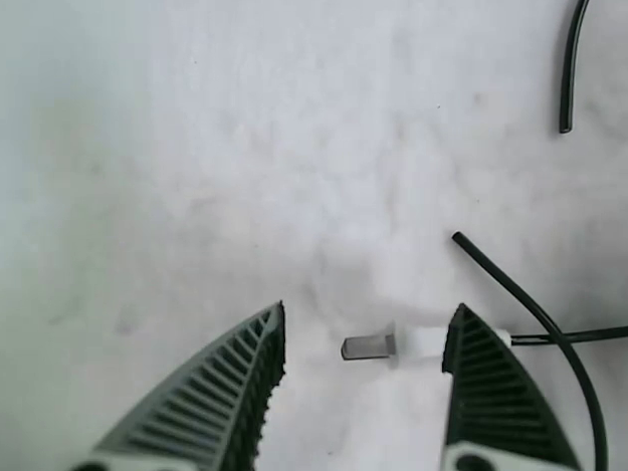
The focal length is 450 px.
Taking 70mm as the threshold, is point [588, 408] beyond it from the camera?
Yes
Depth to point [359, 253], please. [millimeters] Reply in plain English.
Judging by eye, point [359, 253] is 159mm from the camera.
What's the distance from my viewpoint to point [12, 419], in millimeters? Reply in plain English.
Point [12, 419] is at a depth of 164mm.
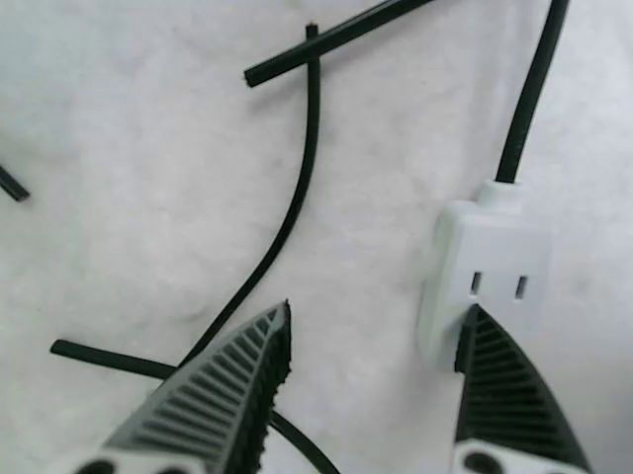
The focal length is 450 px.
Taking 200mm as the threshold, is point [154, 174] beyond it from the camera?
No
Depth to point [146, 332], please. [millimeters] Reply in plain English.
Judging by eye, point [146, 332] is 146mm from the camera.
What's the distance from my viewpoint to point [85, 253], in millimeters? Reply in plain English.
Point [85, 253] is at a depth of 137mm.
